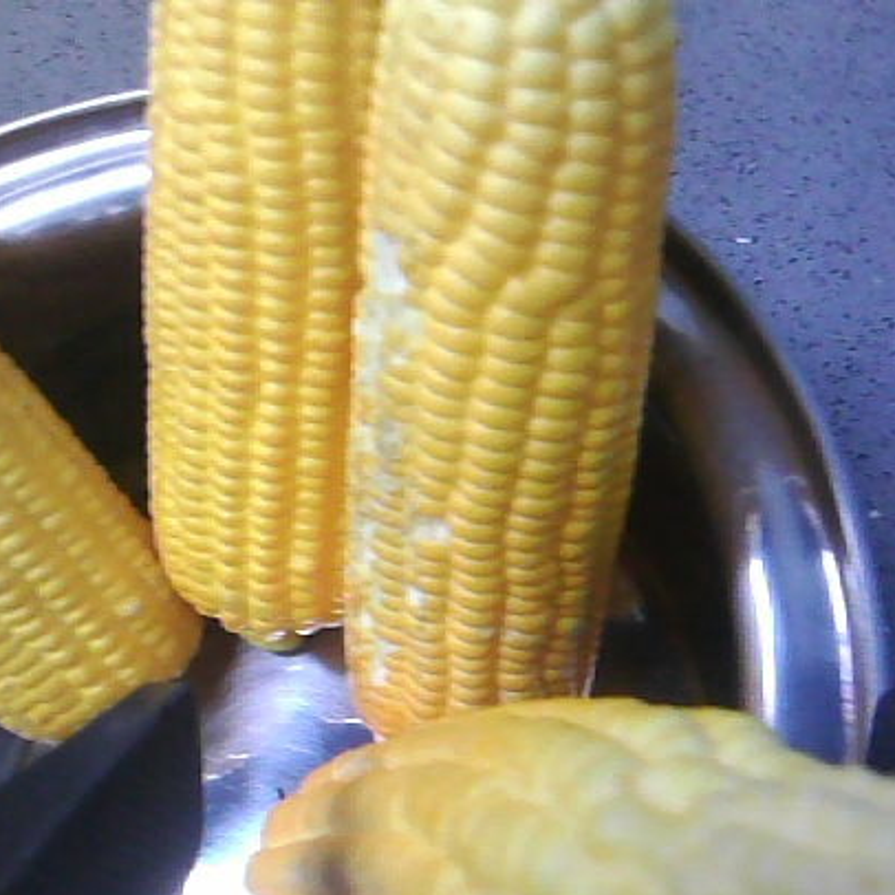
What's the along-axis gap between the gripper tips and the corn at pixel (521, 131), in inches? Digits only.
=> 1.8
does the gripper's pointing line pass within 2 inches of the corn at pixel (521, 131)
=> no
